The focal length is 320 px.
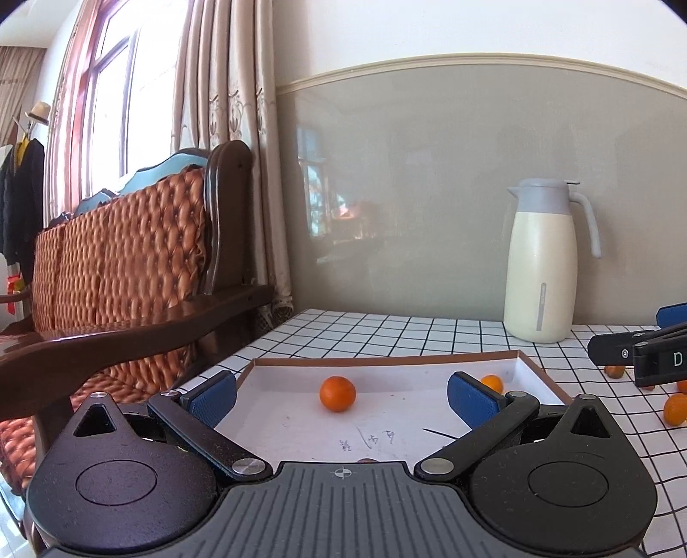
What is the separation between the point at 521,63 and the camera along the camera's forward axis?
475mm

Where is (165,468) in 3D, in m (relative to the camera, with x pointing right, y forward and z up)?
(-0.038, 0.054, -0.037)

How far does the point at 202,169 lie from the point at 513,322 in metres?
0.72

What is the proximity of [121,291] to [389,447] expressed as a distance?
80.8 centimetres

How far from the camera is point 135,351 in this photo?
392 mm

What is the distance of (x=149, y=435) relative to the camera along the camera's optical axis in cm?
8.0

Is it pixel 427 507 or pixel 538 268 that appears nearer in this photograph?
pixel 427 507

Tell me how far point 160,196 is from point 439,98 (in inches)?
27.30

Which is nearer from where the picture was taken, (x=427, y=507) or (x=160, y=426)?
(x=427, y=507)

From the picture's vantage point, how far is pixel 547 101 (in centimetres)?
48.0

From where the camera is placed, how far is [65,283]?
93.6cm

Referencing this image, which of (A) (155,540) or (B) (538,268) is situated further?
(B) (538,268)

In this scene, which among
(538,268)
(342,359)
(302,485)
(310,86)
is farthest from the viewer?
(310,86)

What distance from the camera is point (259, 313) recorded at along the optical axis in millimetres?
762

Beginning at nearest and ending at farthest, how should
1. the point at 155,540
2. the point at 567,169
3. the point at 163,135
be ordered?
the point at 155,540
the point at 567,169
the point at 163,135

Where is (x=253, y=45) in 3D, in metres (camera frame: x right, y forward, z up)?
(-0.235, 0.634, 0.665)

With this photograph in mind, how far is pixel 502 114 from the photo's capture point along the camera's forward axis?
0.53 meters

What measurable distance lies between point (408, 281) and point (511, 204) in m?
0.28

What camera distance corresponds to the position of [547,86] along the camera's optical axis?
46.9cm

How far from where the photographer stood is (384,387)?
14.86 inches

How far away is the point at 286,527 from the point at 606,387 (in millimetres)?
462

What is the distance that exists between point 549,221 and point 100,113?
2258mm

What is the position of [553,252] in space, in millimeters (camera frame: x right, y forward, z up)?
(343, 440, 72)
